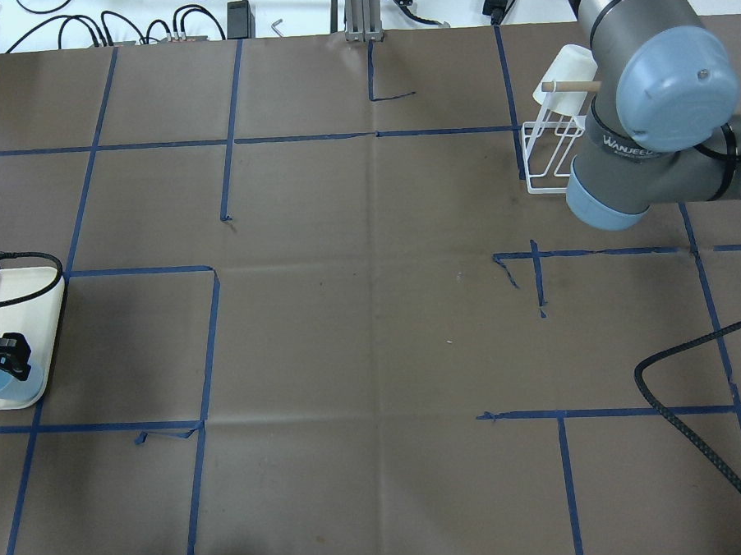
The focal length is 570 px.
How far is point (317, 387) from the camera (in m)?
0.81
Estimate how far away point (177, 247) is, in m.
0.91
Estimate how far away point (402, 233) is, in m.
0.90
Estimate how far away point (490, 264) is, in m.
0.87
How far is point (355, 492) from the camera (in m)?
0.75
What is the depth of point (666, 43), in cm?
41.2
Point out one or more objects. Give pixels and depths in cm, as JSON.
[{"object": "black power adapter", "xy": [241, 20], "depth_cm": 120.0}]
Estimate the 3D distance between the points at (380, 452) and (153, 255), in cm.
46.7
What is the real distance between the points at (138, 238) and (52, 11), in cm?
70.5
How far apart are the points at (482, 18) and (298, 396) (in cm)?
85.6
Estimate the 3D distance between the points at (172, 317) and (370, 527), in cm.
41.7
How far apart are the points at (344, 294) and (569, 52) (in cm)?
47.9
